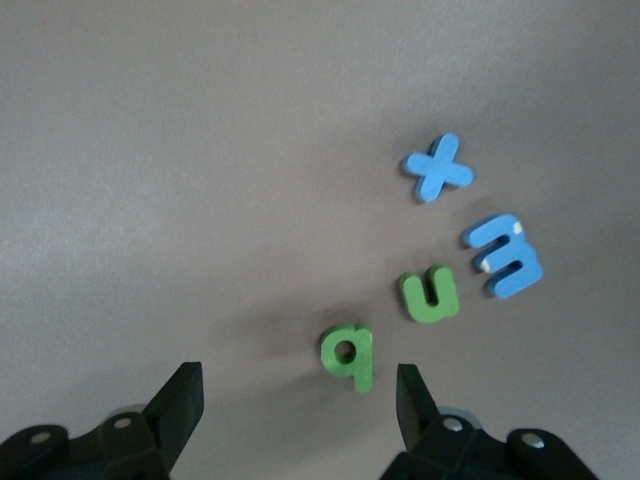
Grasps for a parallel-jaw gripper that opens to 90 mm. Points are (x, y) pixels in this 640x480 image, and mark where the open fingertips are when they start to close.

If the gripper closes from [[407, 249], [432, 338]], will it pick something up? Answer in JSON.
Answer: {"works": true}

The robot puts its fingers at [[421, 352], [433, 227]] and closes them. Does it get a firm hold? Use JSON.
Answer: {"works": true}

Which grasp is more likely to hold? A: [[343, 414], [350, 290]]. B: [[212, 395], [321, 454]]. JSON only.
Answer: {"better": "A", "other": "misses"}

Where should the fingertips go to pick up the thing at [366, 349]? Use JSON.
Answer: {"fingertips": [[298, 357], [393, 353]]}

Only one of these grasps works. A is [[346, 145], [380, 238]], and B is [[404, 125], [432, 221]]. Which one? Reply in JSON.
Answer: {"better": "B", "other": "misses"}

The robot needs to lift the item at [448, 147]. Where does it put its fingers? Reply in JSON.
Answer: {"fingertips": [[417, 128], [447, 208]]}

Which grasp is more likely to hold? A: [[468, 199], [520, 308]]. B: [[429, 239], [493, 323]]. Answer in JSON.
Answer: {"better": "A", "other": "slips"}

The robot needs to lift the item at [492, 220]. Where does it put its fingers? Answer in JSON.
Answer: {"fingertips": [[487, 182], [520, 316]]}

